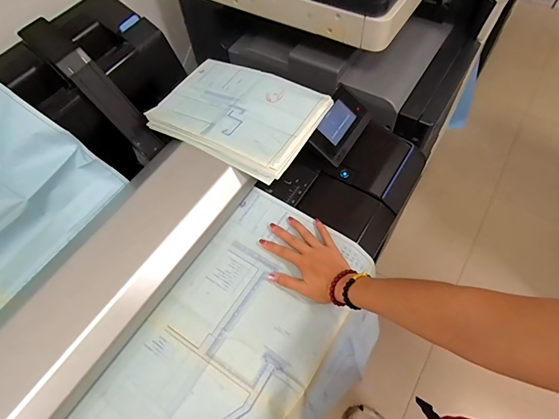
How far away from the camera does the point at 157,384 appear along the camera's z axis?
0.56 m

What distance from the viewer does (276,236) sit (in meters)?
0.68

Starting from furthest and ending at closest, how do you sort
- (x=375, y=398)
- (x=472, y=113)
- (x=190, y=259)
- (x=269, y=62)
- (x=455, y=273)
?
(x=472, y=113) > (x=455, y=273) > (x=375, y=398) > (x=269, y=62) > (x=190, y=259)

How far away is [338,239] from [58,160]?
0.51 meters

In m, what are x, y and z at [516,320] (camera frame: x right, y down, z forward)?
(0.198, 0.093, 0.312)

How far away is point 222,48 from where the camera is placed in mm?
1107

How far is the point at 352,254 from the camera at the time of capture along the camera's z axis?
0.66m

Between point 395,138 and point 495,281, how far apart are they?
127.3cm

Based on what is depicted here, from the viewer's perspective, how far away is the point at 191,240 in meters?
0.67

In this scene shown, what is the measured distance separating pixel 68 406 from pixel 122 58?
66.4 cm

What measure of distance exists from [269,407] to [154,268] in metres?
0.29

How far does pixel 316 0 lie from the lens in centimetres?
81.7

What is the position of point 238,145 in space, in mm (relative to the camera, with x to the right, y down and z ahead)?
(-74, -115, 670)

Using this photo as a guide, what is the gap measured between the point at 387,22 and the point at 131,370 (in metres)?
0.81

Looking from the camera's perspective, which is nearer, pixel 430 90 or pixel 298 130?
pixel 298 130

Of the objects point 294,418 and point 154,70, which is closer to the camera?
point 294,418

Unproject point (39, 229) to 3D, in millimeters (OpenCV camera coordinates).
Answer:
(-429, 36, 666)

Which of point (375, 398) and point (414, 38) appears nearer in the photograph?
point (414, 38)

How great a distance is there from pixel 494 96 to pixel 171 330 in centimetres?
215.1

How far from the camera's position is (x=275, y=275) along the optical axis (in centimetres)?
63.2

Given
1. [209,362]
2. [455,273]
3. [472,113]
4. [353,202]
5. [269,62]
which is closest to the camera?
[209,362]

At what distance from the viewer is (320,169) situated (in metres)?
0.75

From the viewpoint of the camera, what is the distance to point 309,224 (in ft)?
2.26
